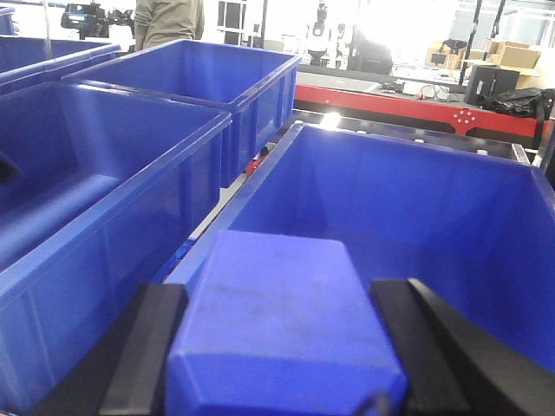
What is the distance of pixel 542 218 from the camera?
1.658 feet

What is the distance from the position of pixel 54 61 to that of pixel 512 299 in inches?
31.07

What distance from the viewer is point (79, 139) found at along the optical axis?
0.80 metres

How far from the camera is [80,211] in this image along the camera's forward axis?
2.339 feet

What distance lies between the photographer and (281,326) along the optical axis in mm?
81

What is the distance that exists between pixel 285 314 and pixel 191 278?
0.27 meters

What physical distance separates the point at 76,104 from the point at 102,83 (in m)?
0.06

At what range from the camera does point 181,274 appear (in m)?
0.34

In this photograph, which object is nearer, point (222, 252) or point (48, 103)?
point (222, 252)

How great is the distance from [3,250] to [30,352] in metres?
0.30

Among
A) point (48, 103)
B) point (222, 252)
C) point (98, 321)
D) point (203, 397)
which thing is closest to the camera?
point (203, 397)

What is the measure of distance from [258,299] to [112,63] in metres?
0.85

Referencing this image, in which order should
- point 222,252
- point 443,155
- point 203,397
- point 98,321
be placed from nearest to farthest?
1. point 203,397
2. point 222,252
3. point 98,321
4. point 443,155

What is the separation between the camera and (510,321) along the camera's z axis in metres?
0.52

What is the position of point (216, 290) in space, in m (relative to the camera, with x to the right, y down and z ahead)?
(-0.013, 0.021, 0.090)

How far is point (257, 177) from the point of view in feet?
1.63

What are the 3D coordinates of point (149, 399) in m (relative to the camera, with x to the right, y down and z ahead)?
(-0.021, 0.034, 0.071)

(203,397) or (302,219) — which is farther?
(302,219)

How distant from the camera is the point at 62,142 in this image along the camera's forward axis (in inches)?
31.05

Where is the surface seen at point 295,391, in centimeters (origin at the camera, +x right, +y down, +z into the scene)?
(0.3, 3.3, 7.2)

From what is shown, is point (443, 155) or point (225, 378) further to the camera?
point (443, 155)

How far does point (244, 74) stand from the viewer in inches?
44.63

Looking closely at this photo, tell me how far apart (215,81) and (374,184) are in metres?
0.65
